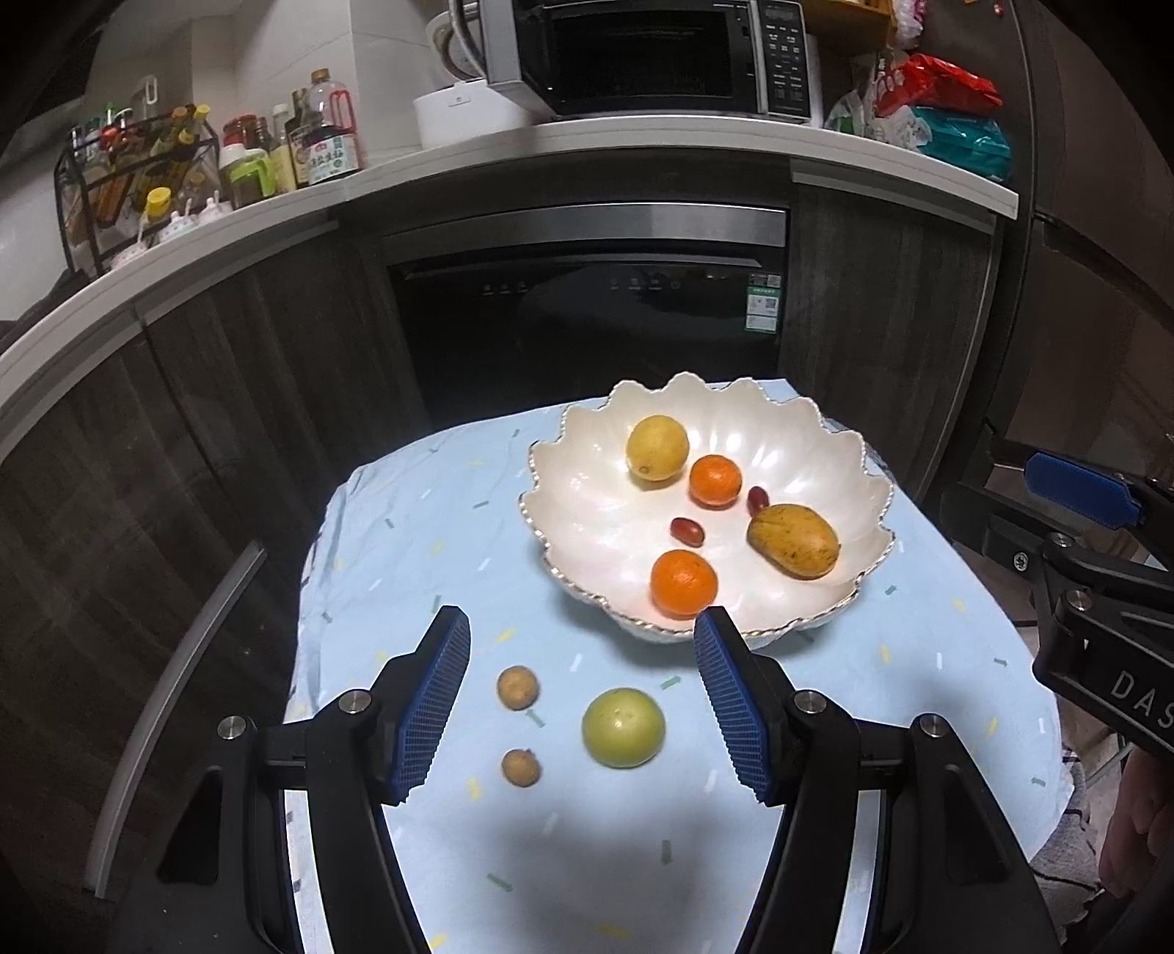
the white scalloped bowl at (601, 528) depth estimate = 14.3 inches
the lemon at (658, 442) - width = 2.1 inches
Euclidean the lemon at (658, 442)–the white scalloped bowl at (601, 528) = 3.4 inches
